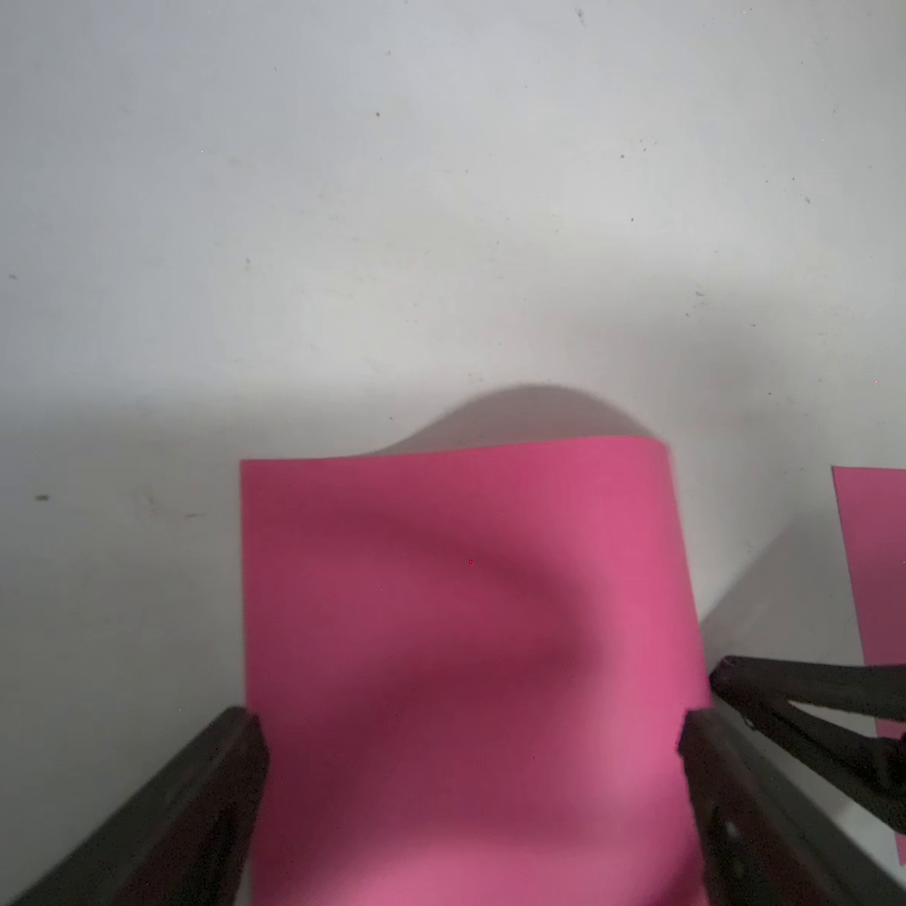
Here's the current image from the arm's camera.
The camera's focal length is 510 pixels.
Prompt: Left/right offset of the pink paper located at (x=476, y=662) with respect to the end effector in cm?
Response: right by 0.1 centimeters

